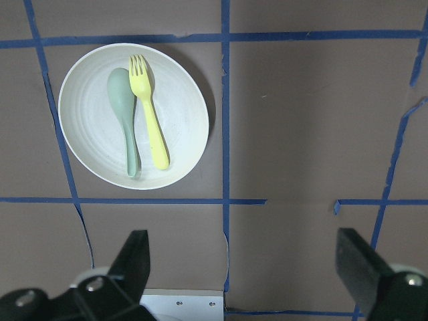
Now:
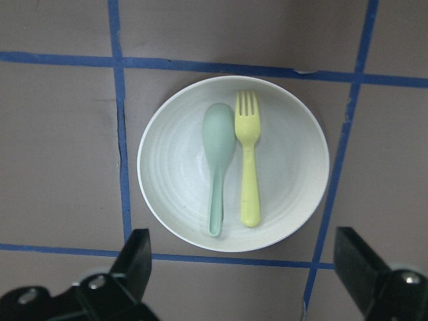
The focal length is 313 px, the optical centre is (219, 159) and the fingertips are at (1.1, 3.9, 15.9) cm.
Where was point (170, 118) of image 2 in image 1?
[82, 83]
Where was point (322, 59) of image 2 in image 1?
[193, 24]
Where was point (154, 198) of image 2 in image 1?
[80, 149]
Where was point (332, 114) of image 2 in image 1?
[211, 69]
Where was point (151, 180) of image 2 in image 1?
[75, 134]
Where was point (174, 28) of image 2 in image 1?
[74, 11]
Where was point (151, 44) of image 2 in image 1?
[59, 25]
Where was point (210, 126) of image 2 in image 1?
[111, 86]
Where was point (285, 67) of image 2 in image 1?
[165, 34]
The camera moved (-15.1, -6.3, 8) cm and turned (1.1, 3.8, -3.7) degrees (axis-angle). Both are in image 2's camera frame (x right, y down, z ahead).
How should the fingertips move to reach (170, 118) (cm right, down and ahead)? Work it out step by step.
Same point in image 1: (82, 83)
Lens distortion: small
Corrected for the turn = (82, 83) rotated by (-1.1, -3.8, 3.7) degrees = (62, 77)
Parallax in x = 62 - 170 = -108 px
Pixels from centre = 62 - 219 = -157 px
Depth = (focal length * move right - pixels from centre * move ahead) / parallax = (313 * (-15.1) - (-157) * 8) / (-108) = (-4726.3 - (-1256)) / (-108) = -3470.3 / (-108) = 32.1 cm
Right of the camera = (x - centre x) * depth / focal length = (170 - 219) * 32.1 / 313 = -5.0 cm
Down from the camera = (y - centre y) * depth / focal length = (118 - 159) * 32.1 / 313 = -4.2 cm
Offset = (right, down, depth) - fingertips = (-5.0, -4.2, 32.1) - (1.1, 3.9, 15.9) = (-6.1, -8.1, 16.2) cm
Between the fingers? no
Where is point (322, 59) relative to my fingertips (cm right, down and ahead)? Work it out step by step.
Same point in image 1: (193, 24)
Lens distortion: small
Corrected for the turn = (193, 24) rotated by (-1.1, -3.8, 3.7) degrees = (181, 28)
Parallax in x = 181 - 322 = -141 px
Pixels from centre = 181 - 219 = -38 px
Depth = (focal length * move right - pixels from centre * move ahead) / parallax = (313 * (-15.1) - (-38) * 8) / (-141) = (-4726.3 - (-304)) / (-141) = -4422.3 / (-141) = 31.4 cm
Right of the camera = (x - centre x) * depth / focal length = (322 - 219) * 31.4 / 313 = 10.3 cm
Down from the camera = (y - centre y) * depth / focal length = (59 - 159) * 31.4 / 313 = -10.0 cm
Offset = (right, down, depth) - fingertips = (10.3, -10.0, 31.4) - (1.1, 3.9, 15.9) = (9.2, -13.9, 15.5) cm
Between the fingers? no
